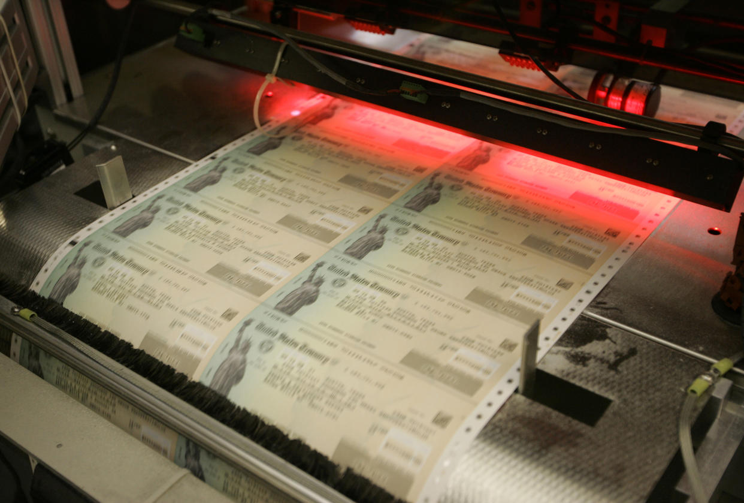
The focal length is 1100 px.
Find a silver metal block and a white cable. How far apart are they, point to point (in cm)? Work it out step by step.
Silver metal block: pixel (114, 181), depth ≈ 111.3 cm
White cable: pixel (263, 89), depth ≈ 119.9 cm
Gap across the image ≈ 17.8 cm
Depth gap = 119.9 - 111.3 = 8.6 cm
Straight-line distance = √(gap across the image² + depth gap²) = √(17.8² + 8.6²) = 19.8 cm
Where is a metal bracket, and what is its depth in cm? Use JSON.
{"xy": [529, 360], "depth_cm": 90.4}
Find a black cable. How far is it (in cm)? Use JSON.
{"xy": [309, 57], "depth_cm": 114.1}
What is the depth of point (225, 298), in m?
1.009
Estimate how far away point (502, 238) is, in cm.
105.7
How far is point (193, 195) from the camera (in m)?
1.137
